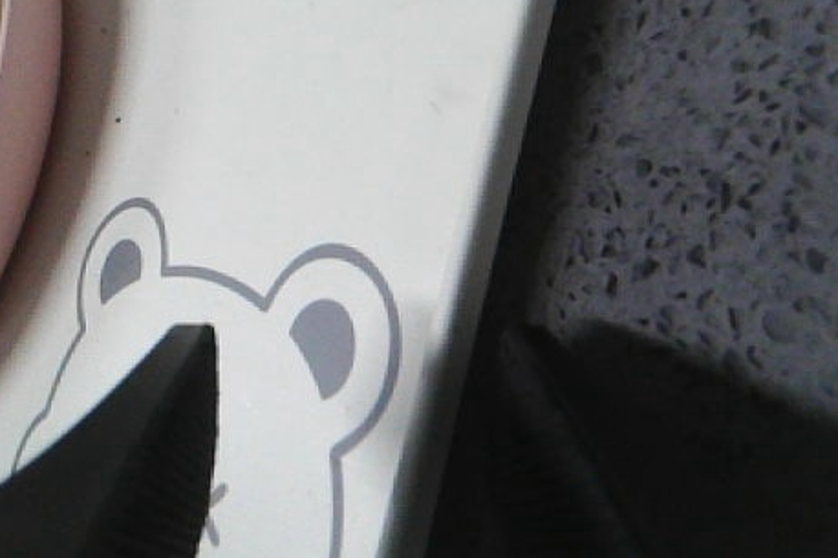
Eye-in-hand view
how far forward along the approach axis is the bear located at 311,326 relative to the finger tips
3.5 centimetres.
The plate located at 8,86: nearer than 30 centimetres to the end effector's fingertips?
Yep.
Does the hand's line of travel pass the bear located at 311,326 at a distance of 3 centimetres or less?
Yep.
